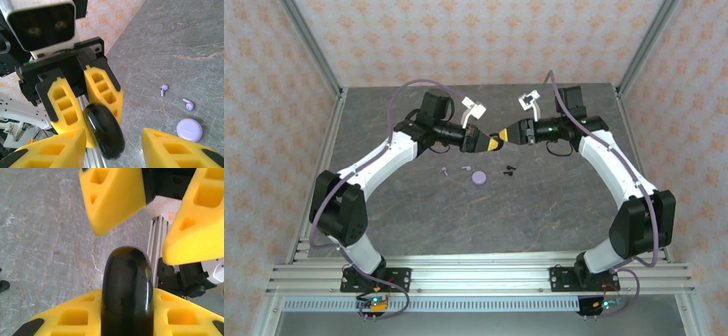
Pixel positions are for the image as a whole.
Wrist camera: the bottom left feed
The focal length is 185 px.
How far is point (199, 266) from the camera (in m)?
0.44
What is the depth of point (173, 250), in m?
0.07
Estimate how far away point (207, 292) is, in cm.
69.0
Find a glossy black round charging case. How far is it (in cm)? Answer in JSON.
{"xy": [127, 296], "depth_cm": 6.4}
